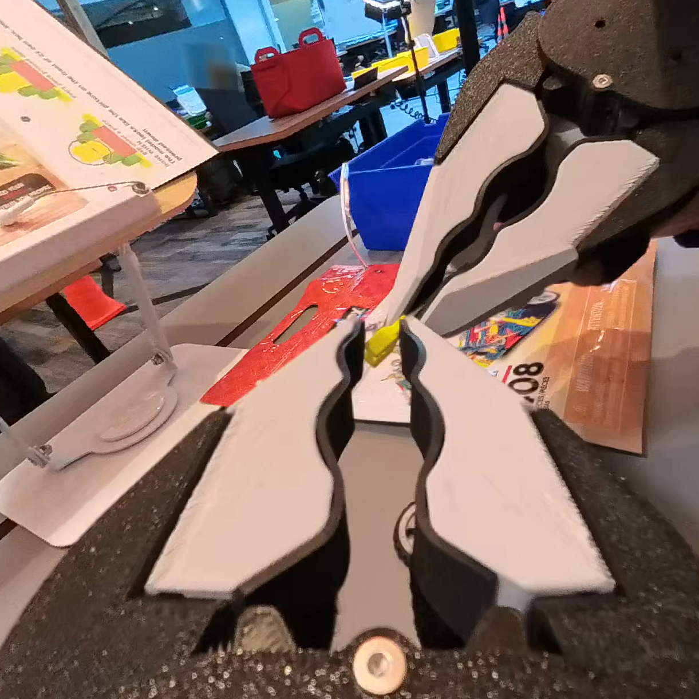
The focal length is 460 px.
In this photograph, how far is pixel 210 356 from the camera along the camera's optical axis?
1.656ft

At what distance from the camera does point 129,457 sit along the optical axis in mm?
400

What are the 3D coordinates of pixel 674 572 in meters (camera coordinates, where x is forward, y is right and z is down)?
(0.059, 0.046, 0.031)

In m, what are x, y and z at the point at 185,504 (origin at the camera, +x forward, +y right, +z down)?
(0.076, -0.026, 0.025)

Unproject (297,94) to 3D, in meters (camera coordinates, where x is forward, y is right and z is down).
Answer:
(2.508, -0.253, -1.322)

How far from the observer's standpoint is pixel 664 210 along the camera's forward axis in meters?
0.14

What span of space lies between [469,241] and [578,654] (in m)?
0.14

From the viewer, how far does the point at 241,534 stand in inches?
2.77

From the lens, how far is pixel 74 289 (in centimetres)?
313.9

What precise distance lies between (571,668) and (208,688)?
0.129ft

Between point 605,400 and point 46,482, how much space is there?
1.449ft

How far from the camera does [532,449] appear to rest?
0.08m

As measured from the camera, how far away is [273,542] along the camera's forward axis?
6.9 centimetres

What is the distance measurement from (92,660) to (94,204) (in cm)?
36.5

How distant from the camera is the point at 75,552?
0.07m

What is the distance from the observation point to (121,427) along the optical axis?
16.86 inches
